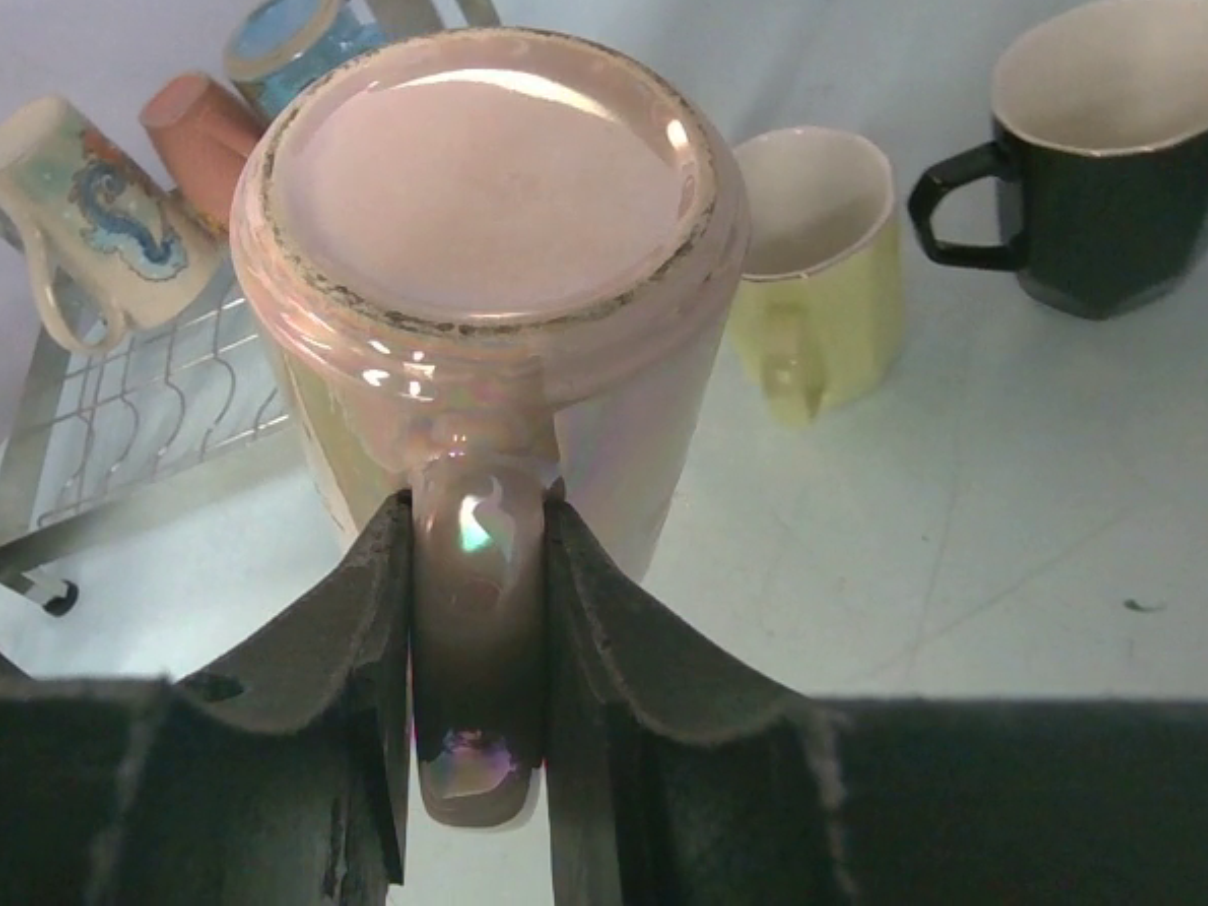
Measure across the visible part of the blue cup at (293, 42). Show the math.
Physical size ≈ 7.8 cm
Edges: (235, 82), (346, 7)
Apparent size = √((346 − 235)² + (82 − 7)²) = 134 px
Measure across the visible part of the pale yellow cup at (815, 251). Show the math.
Physical size ≈ 12.1 cm
Edges: (815, 128), (815, 417)
Apparent size = 417 − 128 = 289 px
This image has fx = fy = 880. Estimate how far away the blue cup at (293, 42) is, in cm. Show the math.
Distance = focal length × physical size ÷ apparent size = 880 × 7.8 ÷ 134 = 51.2 cm
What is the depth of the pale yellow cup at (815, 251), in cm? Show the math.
Distance = focal length × physical size ÷ apparent size = 880 × 12.1 ÷ 289 = 36.8 cm
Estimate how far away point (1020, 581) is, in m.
0.338
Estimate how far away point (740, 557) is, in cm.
39.2
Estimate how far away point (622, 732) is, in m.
0.064
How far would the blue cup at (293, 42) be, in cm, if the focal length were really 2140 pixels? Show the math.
Distance = focal length × physical size ÷ apparent size = 2140 × 7.8 ÷ 134 = 124.6 cm
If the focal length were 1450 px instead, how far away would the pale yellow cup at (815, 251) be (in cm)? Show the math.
Distance = focal length × physical size ÷ apparent size = 1450 × 12.1 ÷ 289 = 60.7 cm
